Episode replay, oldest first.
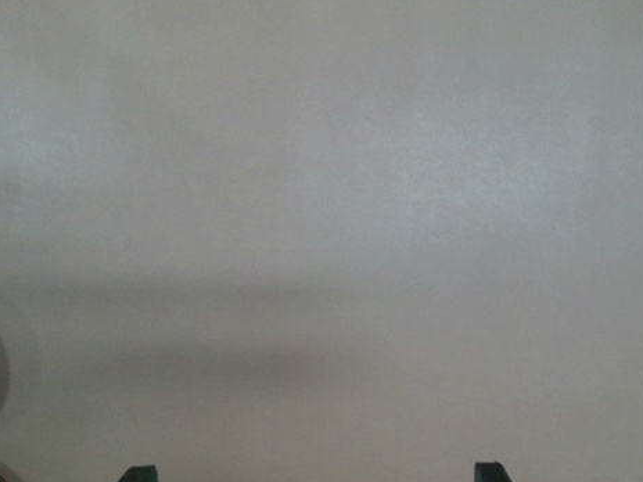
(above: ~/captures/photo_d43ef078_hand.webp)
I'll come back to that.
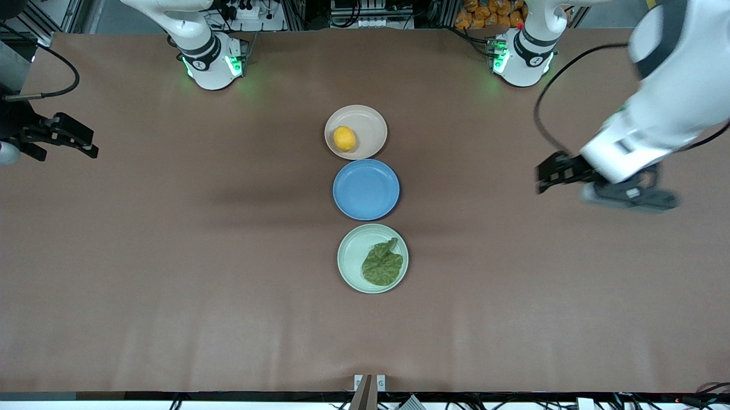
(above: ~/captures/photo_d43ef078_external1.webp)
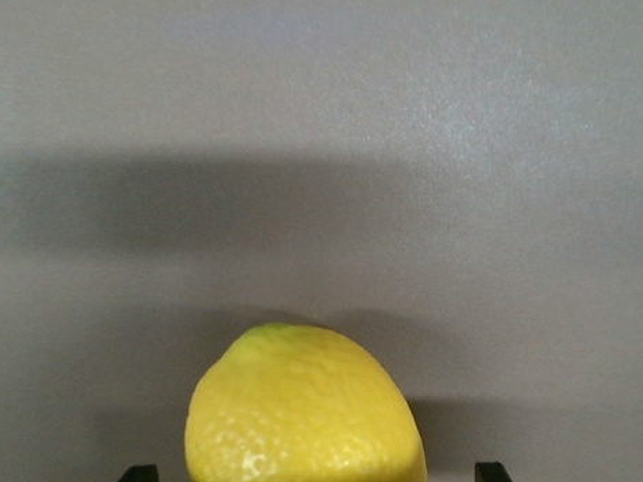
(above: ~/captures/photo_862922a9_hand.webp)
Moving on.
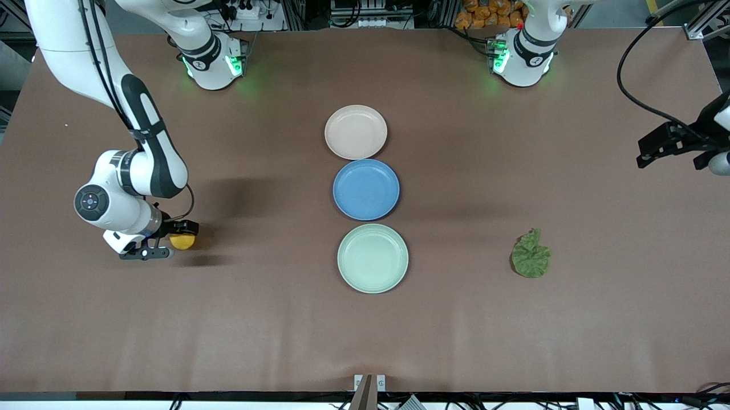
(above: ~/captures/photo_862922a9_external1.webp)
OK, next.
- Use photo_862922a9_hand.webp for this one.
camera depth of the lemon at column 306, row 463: 0.122 meters
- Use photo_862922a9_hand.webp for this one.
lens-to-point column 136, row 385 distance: 0.165 meters
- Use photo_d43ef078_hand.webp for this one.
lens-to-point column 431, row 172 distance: 0.586 meters
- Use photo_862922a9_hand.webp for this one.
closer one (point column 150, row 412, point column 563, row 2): point column 563, row 2
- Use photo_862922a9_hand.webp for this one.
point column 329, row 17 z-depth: 0.147 meters
